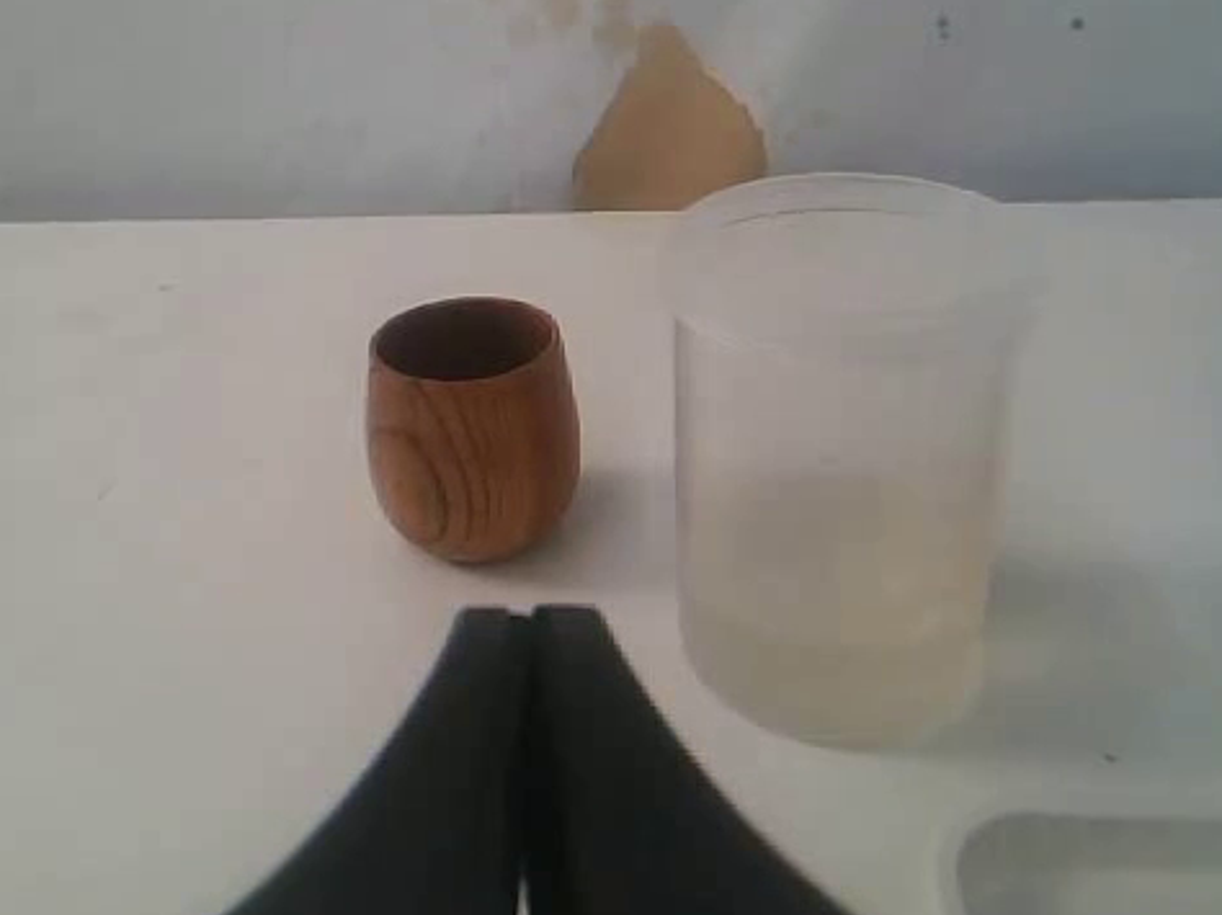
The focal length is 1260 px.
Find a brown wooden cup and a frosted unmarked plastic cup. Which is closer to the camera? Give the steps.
Brown wooden cup: pixel (473, 431), depth: about 40.3 cm
Frosted unmarked plastic cup: pixel (839, 460), depth: about 31.9 cm
Comparison: 31.9 < 40.3
Closer to the camera: frosted unmarked plastic cup
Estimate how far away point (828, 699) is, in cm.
36.1
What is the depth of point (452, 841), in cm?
7.7
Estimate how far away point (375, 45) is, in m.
0.691
